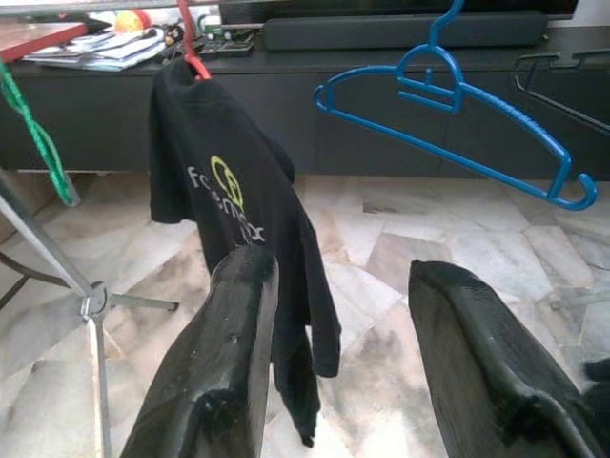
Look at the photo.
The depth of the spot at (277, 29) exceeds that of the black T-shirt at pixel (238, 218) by 64 cm.
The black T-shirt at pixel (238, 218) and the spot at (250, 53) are 87 cm apart.
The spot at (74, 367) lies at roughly 98 cm from the camera.
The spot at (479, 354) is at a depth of 6 cm.
